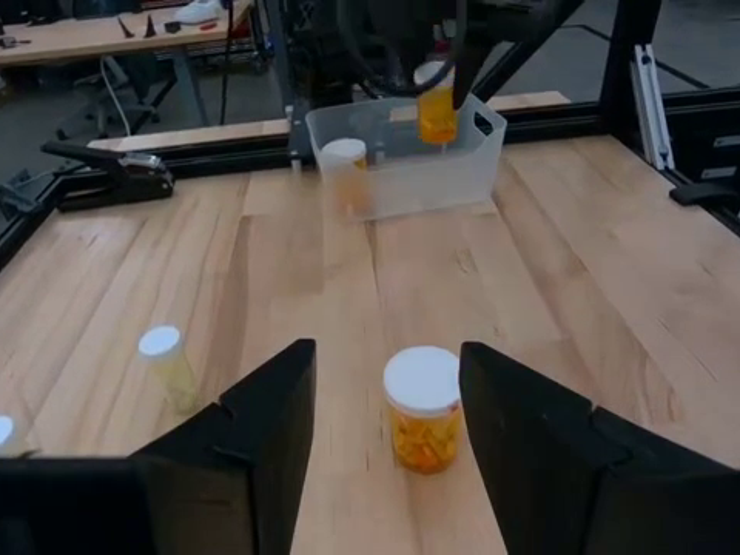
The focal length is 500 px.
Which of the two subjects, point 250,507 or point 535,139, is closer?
point 250,507

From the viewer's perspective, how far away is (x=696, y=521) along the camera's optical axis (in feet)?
0.150

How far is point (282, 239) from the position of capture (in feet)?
1.691

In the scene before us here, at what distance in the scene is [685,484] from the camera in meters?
0.047

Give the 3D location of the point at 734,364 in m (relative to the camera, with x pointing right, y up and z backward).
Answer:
(0.249, -0.060, -0.347)

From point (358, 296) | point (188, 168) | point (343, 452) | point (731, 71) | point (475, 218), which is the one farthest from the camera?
point (731, 71)

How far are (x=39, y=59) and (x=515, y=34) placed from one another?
2.058 metres

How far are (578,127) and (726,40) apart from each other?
393.1 centimetres

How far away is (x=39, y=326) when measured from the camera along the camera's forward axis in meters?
0.428

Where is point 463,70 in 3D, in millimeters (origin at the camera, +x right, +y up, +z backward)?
(81, 181, -441)

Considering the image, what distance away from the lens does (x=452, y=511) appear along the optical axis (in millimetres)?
277

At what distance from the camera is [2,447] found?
0.849 ft

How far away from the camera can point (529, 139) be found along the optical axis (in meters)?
0.666

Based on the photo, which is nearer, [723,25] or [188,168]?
[188,168]

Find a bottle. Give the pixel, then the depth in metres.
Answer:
[424, 409], 0.254 metres

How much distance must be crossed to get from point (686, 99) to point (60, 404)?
80.5 cm

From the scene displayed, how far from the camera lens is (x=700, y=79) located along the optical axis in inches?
117.47

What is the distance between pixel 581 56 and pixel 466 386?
14.197ft
